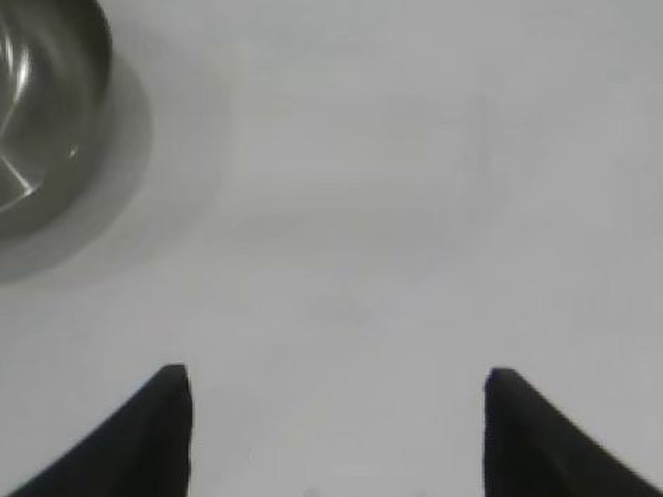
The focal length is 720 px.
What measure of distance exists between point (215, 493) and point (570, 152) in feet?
1.051

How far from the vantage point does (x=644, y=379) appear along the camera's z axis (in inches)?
17.05

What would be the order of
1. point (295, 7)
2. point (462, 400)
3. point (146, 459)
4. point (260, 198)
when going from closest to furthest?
point (146, 459)
point (462, 400)
point (260, 198)
point (295, 7)

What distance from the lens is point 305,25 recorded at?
55.0 cm

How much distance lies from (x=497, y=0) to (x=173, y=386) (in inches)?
20.24

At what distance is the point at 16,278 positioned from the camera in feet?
1.551

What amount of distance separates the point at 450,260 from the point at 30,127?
30.8cm

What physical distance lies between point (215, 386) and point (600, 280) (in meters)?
0.250

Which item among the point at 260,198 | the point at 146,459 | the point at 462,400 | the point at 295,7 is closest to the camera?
the point at 146,459

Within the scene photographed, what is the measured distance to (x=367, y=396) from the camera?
17.09 inches

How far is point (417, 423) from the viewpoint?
0.427 m

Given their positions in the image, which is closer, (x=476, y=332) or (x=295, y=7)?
(x=476, y=332)

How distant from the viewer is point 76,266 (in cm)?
47.5

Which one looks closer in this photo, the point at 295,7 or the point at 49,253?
the point at 49,253

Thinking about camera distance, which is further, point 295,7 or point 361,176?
point 295,7

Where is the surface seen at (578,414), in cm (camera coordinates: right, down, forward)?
(14.5, 9.8, 42.6)

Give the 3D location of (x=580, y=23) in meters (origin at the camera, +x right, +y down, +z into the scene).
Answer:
(0.189, -0.171, 0.542)

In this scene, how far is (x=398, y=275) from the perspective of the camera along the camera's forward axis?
46.5 cm

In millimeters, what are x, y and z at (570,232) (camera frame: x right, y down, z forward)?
(158, -11, 473)

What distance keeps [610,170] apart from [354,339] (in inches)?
8.34

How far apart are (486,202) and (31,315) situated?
0.304 m

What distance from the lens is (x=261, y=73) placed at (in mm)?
533

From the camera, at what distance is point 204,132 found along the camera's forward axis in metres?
0.513
